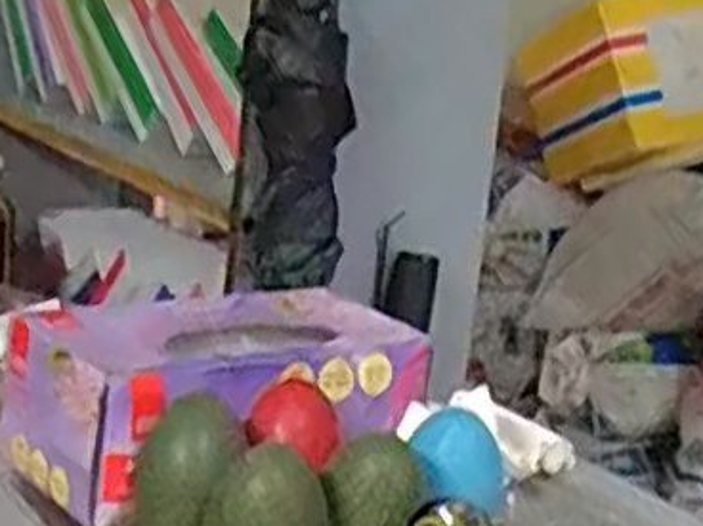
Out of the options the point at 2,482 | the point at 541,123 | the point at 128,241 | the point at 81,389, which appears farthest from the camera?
the point at 541,123

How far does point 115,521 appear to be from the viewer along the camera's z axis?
66.7cm

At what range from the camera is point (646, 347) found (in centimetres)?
242.0

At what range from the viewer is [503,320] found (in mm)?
2715

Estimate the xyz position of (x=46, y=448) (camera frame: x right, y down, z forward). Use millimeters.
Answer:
(-170, 104, 700)

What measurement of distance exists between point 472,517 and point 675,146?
6.693ft

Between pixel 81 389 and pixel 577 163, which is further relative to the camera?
pixel 577 163

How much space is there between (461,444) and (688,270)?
174.8 centimetres

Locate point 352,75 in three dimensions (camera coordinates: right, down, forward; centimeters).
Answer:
(0.1, -13.2, 88.2)

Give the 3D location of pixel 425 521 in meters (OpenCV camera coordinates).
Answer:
(0.035, 0.122, 0.591)

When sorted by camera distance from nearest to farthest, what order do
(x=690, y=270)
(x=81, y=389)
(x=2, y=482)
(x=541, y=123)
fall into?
1. (x=81, y=389)
2. (x=2, y=482)
3. (x=690, y=270)
4. (x=541, y=123)

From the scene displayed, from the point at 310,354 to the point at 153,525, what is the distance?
15.6 cm

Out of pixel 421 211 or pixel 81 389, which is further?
pixel 421 211

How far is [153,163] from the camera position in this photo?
1.180 m

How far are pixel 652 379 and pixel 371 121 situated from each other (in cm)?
165.4

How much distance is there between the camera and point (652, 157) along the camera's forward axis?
2475mm

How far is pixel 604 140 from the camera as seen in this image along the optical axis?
2.547m

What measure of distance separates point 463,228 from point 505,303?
1.728 m

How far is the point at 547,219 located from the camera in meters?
2.710

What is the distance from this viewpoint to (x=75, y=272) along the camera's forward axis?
1267 mm

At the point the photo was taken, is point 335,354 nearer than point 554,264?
Yes

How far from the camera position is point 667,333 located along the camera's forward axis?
239.4 cm

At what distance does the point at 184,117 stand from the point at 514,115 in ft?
5.369
